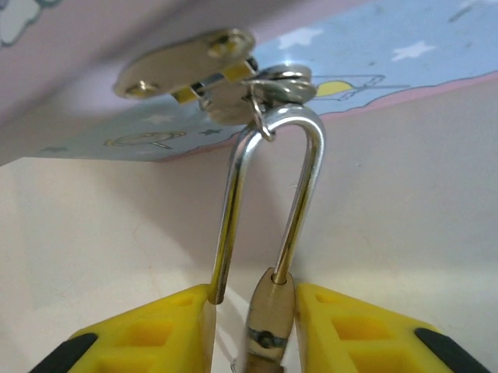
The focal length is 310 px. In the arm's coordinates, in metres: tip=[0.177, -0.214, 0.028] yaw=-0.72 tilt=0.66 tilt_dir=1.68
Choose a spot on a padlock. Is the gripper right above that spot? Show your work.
Padlock: at (270, 315)
Going straight down, the gripper lands at: (254, 299)
Gap right in the picture ~ 0.008 m
Gap up in the picture ~ -0.001 m
Picture right, in the arm's axes = (cos(yaw), sin(yaw)) = (cos(-0.72), sin(-0.72)) = (0.752, -0.659)
Picture up, in the arm's axes = (-sin(yaw), cos(yaw)) = (0.659, 0.752)
Move = gap right * picture right + gap up * picture up = 0.008 * (0.752, -0.659) + (-0.001) * (0.659, 0.752) = (0.005, -0.006) m
New position = tip + move = (0.177, -0.214) + (0.005, -0.006) = (0.182, -0.220) m
Length of the move = sqrt(0.005**2 + (-0.006)**2) = 0.008 m
Lined up (within 0.02 m)? 0.008 < 0.02, so yes
